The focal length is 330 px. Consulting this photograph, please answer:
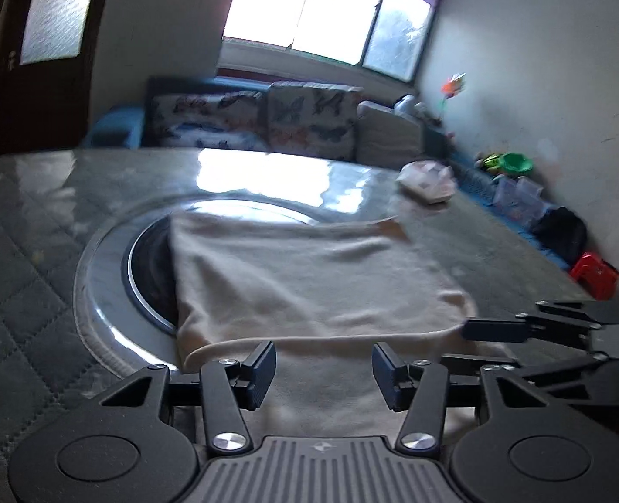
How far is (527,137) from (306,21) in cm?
206.4

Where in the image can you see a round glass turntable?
[104, 286]

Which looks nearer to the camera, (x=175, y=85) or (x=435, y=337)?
(x=435, y=337)

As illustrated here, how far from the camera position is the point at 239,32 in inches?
84.85

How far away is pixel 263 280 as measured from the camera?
26.8 cm

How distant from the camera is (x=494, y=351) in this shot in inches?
9.44

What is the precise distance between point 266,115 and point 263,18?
1224mm

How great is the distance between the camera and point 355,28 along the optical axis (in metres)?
2.483

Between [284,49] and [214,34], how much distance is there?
0.909 m

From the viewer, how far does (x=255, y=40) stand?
2.238 metres

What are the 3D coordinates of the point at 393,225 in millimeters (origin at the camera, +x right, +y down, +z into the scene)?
(108, -34, 405)

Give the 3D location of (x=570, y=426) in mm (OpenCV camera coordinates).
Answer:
(60, 40, 48)

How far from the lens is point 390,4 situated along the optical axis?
240.4 cm

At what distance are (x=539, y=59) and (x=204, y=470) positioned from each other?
2.878 metres

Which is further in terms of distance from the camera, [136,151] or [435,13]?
[435,13]

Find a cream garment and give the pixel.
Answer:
[306,276]

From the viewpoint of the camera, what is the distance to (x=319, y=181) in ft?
1.740

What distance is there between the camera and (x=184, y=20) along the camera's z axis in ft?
4.670

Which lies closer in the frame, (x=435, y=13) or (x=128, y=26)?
(x=128, y=26)

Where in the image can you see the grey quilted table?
(27, 276)
